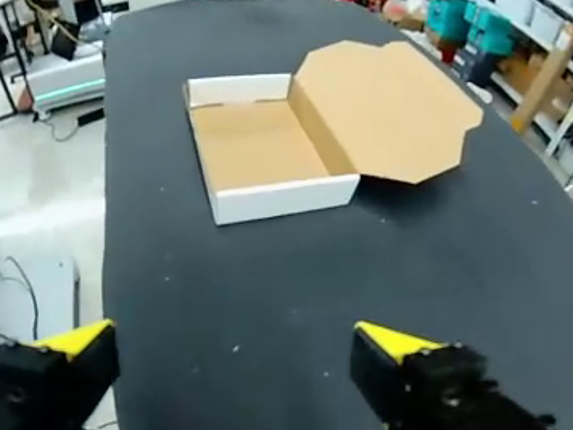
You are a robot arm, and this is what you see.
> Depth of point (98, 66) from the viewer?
around 1.405 m
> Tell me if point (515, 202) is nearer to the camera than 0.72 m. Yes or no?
yes
